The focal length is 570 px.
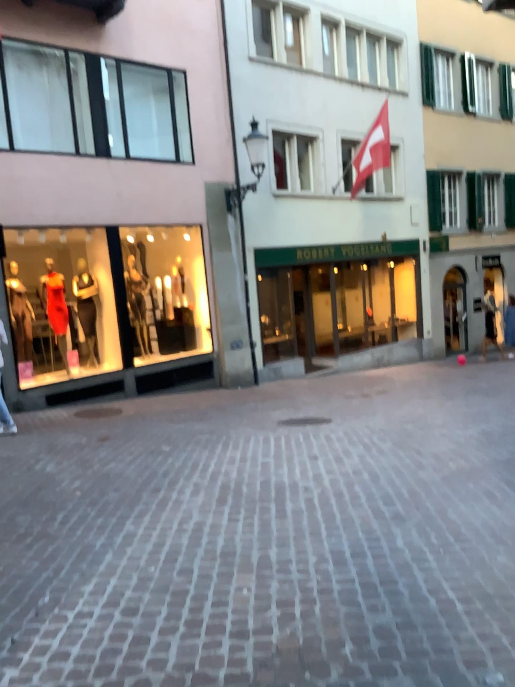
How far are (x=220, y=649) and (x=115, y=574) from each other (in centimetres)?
92

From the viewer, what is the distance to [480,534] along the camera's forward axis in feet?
11.1

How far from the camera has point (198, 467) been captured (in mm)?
4832

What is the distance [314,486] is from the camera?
4297 mm

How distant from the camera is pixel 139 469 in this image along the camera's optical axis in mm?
4797

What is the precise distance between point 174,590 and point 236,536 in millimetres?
668

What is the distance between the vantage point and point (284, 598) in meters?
2.71

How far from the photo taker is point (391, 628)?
244cm

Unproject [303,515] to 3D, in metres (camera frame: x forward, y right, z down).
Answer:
(3.74, 0.31, 1.17)

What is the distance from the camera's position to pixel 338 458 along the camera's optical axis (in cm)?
489

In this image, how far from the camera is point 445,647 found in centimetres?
230

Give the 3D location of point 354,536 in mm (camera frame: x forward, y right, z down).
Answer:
(3371, 574, 1180)

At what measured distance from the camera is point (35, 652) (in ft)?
7.93

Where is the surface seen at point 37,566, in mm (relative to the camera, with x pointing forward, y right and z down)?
(3201, -1221, 1285)
